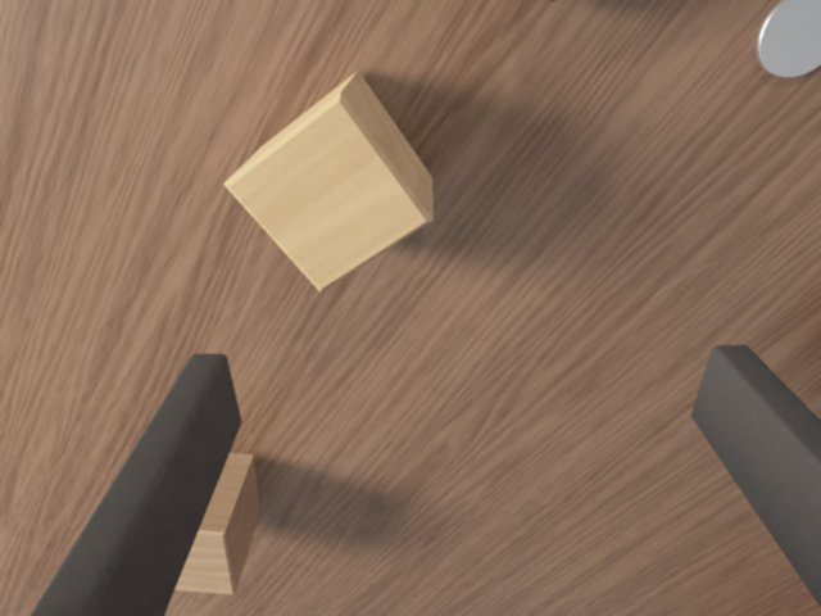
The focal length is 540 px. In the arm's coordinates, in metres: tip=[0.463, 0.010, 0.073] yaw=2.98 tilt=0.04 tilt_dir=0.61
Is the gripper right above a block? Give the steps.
Block: pixel (336, 185)
Going straight down, the gripper lands at: (452, 237)
Error right in the image ≈ -0.029 m
Error up in the image ≈ 0.029 m
Image right, in the arm's axes = (cos(yaw), sin(yaw)) = (cos(2.98), sin(2.98)) = (-0.987, 0.161)
Image up, in the arm's axes = (-sin(yaw), cos(yaw)) = (-0.161, -0.987)
Move = error right · image right + error up · image up = -0.029 · (-0.987, 0.161) + 0.029 · (-0.161, -0.987) = (0.024, -0.033) m
Goal = tip + move = (0.463, 0.010) + (0.024, -0.033) = (0.487, -0.023) m
Distance to move = √(0.024² + (-0.033)²) = 0.041 m
Lined up (within 0.02 m)? 0.041 ≥ 0.02, so no
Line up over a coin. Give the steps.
Coin: pixel (790, 39)
Going straight down, the gripper lands at: (452, 237)
Error right in the image ≈ 0.085 m
Error up in the image ≈ 0.055 m
Image right, in the arm's axes = (cos(yaw), sin(yaw)) = (cos(2.98), sin(2.98)) = (-0.987, 0.161)
Image up, in the arm's axes = (-sin(yaw), cos(yaw)) = (-0.161, -0.987)
Move = error right · image right + error up · image up = 0.085 · (-0.987, 0.161) + 0.055 · (-0.161, -0.987) = (-0.093, -0.041) m
Goal = tip + move = (0.463, 0.010) + (-0.093, -0.041) = (0.370, -0.031) m
Distance to move = √((-0.093)² + (-0.041)²) = 0.102 m
Lined up before the move (within 0.02 m)? 0.102 ≥ 0.02, so no
